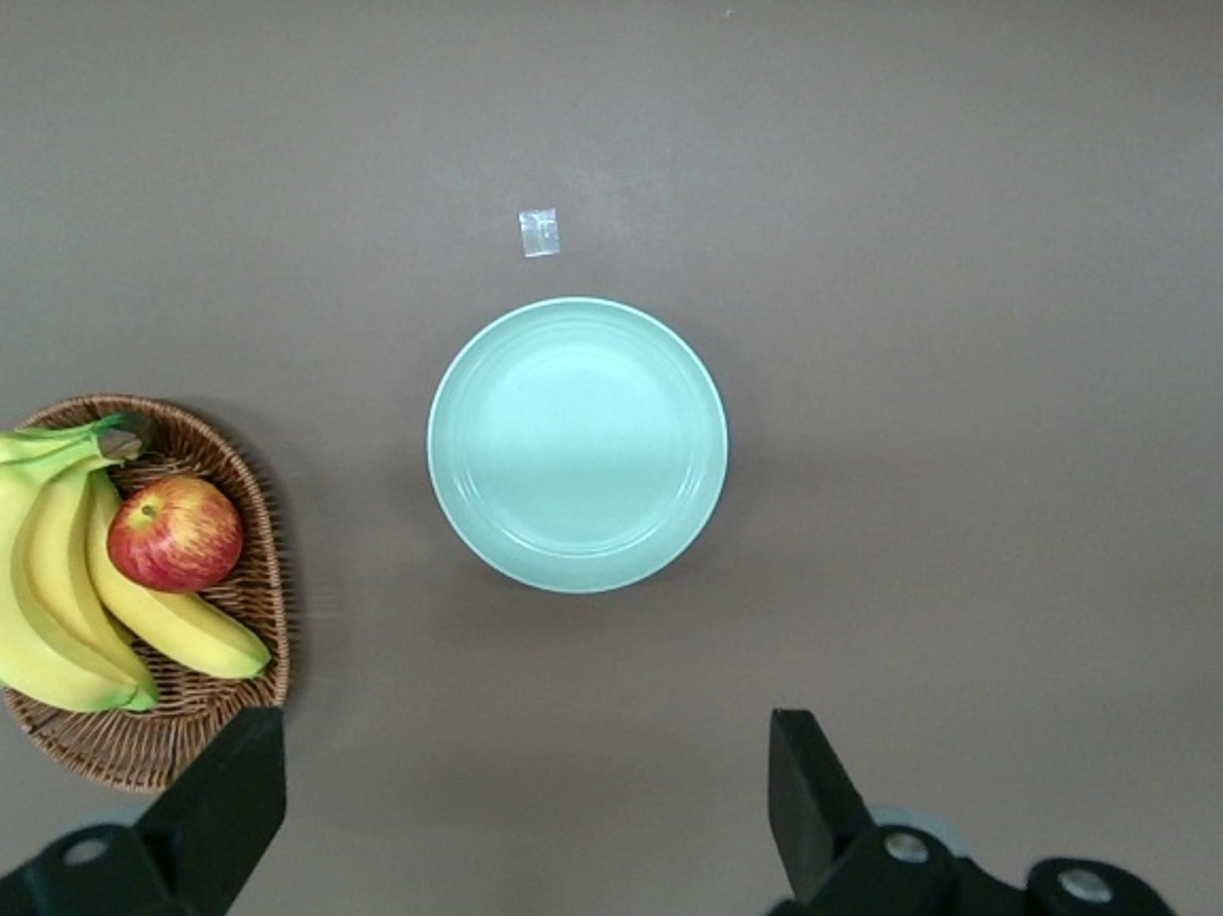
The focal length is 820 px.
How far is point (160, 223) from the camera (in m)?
0.552
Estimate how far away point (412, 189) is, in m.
0.545
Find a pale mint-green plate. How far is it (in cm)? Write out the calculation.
Location: (577, 423)
Opposite edges: (429, 445), (725, 445)
Span in the image = 725 - 429 = 296 px
Physical span ≈ 19.6 cm
Depth = focal length · physical span / span in the image = 820 · 19.6 / 296 = 54.3 cm
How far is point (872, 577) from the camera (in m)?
0.575
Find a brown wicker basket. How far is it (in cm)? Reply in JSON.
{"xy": [130, 751], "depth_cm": 57.9}
